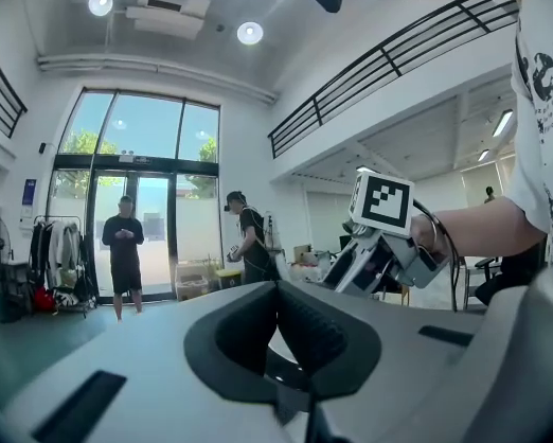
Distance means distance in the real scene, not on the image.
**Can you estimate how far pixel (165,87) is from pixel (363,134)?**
roughly 5.04m

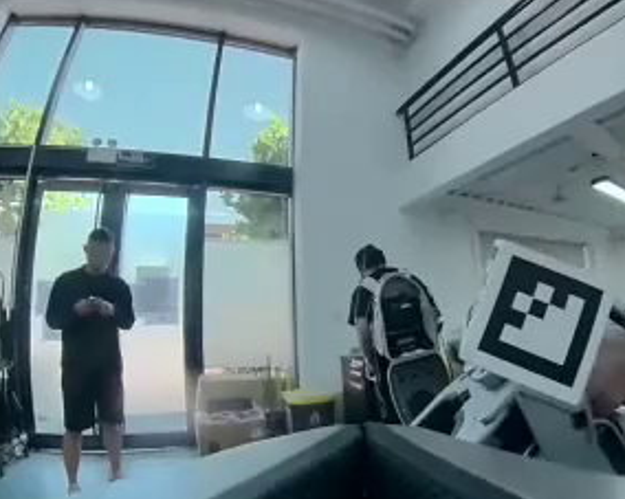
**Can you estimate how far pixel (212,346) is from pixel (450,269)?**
roughly 3.32m

